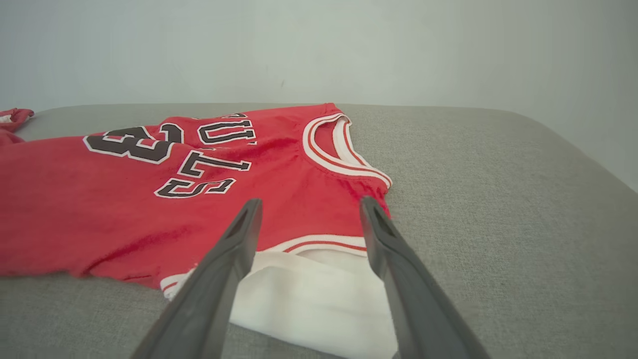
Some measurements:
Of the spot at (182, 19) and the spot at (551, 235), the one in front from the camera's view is the spot at (551, 235).
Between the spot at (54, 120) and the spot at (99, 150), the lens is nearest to the spot at (99, 150).
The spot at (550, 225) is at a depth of 204 millimeters.
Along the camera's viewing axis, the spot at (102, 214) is 202 millimeters out.
